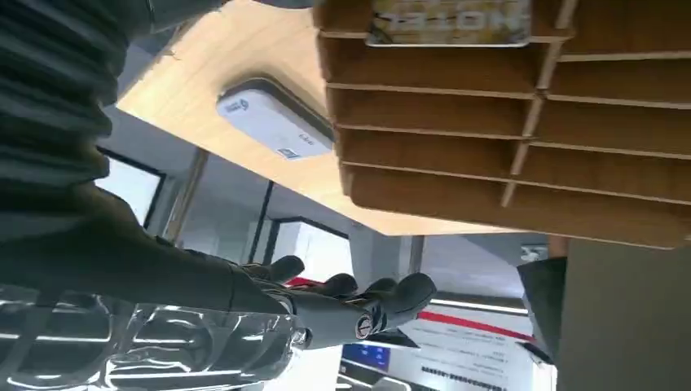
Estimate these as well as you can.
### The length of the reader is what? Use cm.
Approx. 12.8 cm.

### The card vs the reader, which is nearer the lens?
The card.

